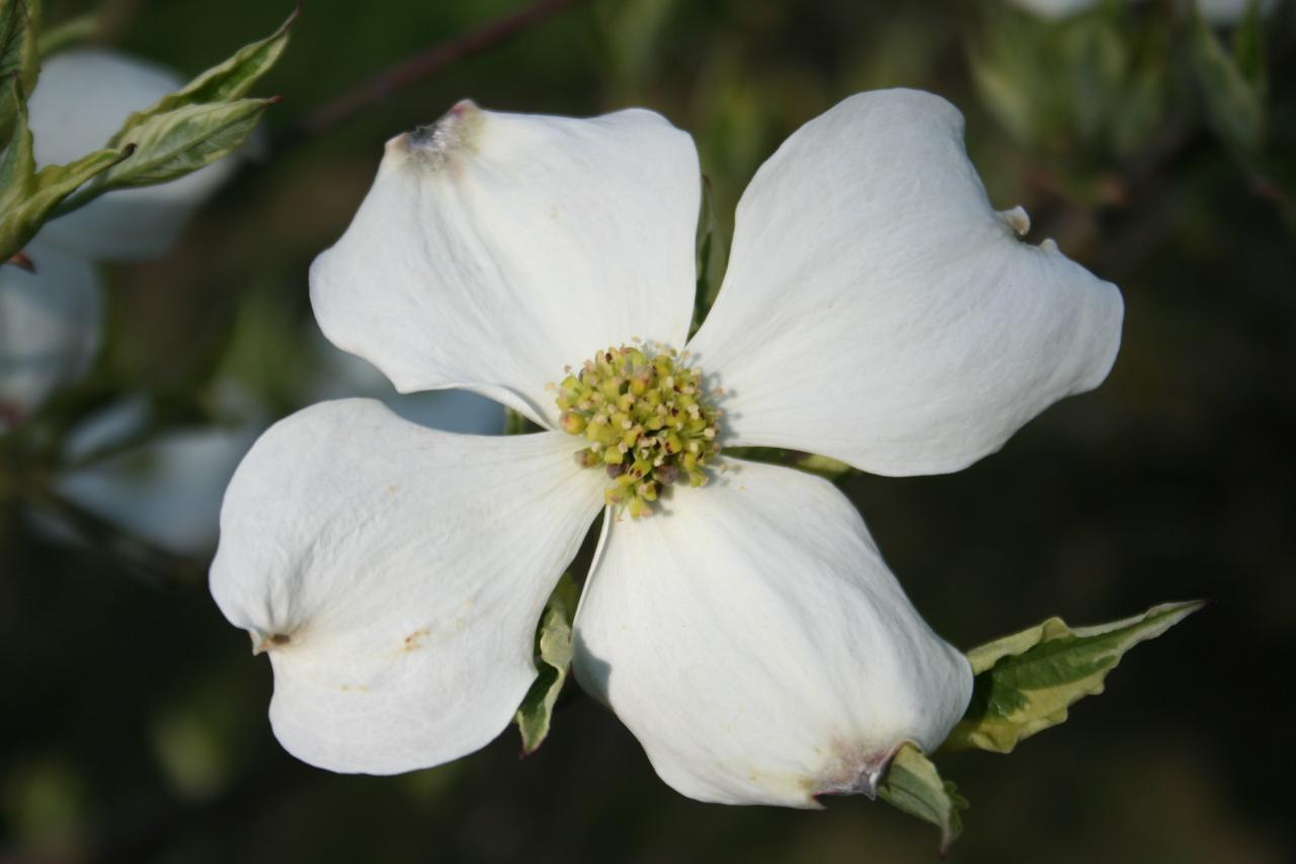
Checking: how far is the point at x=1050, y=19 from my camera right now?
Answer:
244mm
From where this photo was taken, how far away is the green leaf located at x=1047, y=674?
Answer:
179mm
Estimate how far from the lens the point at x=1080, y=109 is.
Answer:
246mm
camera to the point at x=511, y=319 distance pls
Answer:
194mm
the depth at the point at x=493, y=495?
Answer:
190mm
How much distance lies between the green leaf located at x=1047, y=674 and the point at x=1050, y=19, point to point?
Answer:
95mm
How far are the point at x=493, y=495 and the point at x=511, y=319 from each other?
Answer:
17mm
